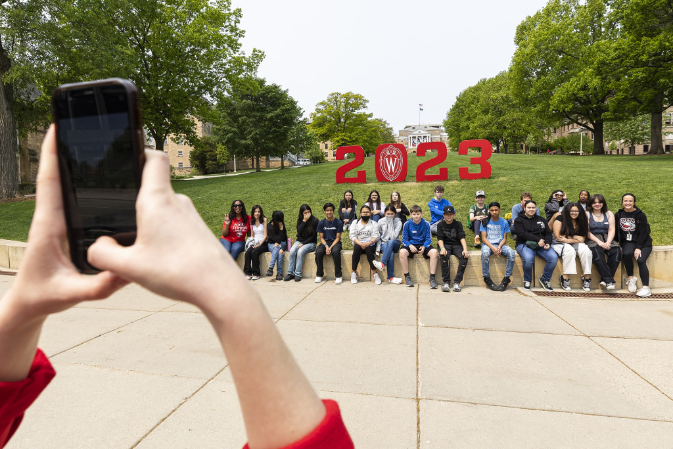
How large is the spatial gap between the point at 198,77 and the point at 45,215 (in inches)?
1048

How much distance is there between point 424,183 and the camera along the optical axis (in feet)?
55.8

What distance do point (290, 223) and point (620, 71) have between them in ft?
76.8

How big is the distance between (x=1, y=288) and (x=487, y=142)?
54.7 feet

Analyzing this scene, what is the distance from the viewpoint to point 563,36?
104ft

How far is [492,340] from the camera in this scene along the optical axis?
465cm

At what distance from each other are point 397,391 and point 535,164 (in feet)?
71.8

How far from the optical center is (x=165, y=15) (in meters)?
23.2

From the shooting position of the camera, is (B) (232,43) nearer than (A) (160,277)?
No

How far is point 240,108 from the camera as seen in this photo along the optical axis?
36.9m

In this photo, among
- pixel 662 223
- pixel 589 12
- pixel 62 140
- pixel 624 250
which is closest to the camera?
pixel 62 140

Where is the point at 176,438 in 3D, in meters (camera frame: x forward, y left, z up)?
(2.79, 1.11, -1.49)

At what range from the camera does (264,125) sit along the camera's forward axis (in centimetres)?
3666

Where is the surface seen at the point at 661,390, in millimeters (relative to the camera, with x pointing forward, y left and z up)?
(3498, -2826, -1446)

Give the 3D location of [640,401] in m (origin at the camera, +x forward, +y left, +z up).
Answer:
(3.31, -2.50, -1.46)

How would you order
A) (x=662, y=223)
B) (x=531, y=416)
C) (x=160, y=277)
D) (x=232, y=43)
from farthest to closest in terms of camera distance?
(x=232, y=43), (x=662, y=223), (x=531, y=416), (x=160, y=277)

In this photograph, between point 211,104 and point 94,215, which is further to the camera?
point 211,104

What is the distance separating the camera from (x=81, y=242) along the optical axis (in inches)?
28.2

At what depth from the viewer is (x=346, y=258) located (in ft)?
26.9

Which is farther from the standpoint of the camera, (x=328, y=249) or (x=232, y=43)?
(x=232, y=43)

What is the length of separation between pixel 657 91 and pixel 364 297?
2587 cm

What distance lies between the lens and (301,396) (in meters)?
0.70

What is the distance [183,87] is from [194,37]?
119 inches
